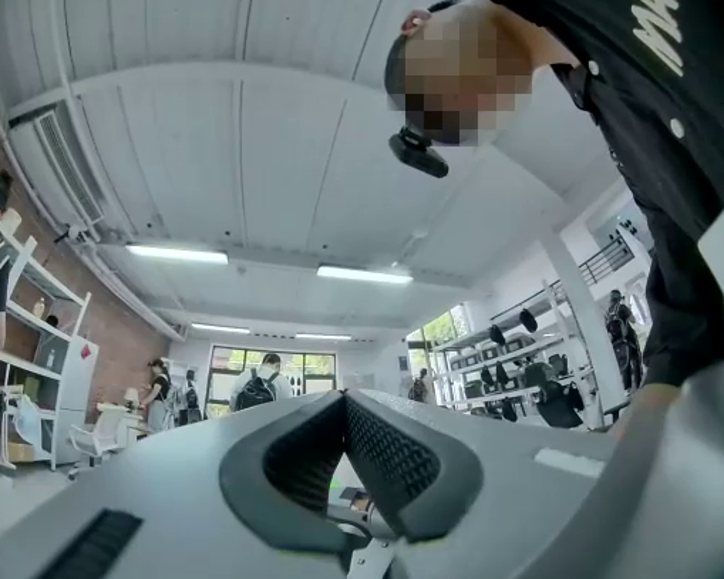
how much further back is pixel (x=154, y=305) compared to pixel (x=256, y=164)
Measure in cm. Tell me briefly. About 168 cm.
Can you tell me which is farther away, pixel (x=480, y=157) or pixel (x=421, y=252)? Answer in a sentence. Pixel (x=421, y=252) is further away.
Of pixel (x=325, y=229) and pixel (x=188, y=298), which lies nearer to the camera? Answer in a sentence. Pixel (x=325, y=229) is nearer the lens.
Distance from camera to pixel (x=209, y=266): does it exceed 670 cm? Return a boolean. false
